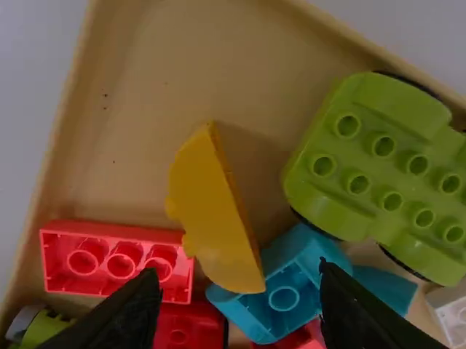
How far must I translate sideways so my jaws align with the red brick? Roughly is fine.
5 centimetres left.
How far must I translate sideways so my jaws align with the teal block at x=291, y=290? Roughly is fine.
2 centimetres right.
How far must I translate sideways so my jaws align with the green wheeled block at x=378, y=159? Roughly is fine.
5 centimetres right.
How far must I translate sideways so my jaws align with the smaller yellow curved block at x=215, y=218? Roughly is fine.
1 centimetre left.
Would a 1 centimetre advance of the TCP along its approach vector fall short of the green wheeled block at x=378, y=159?
Yep.
camera view, up or down, to get the fingers pointed at the smaller yellow curved block at x=215, y=218
Up.
